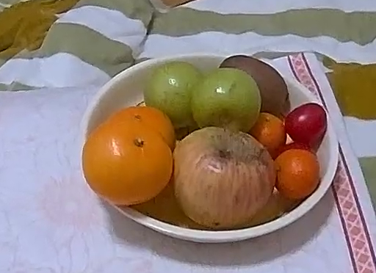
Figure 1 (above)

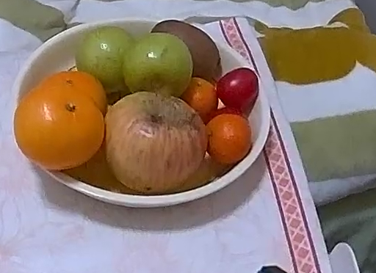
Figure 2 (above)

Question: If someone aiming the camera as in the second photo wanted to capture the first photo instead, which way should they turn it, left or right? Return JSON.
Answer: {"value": "left"}

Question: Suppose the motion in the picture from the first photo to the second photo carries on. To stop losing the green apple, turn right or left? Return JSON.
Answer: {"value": "left"}

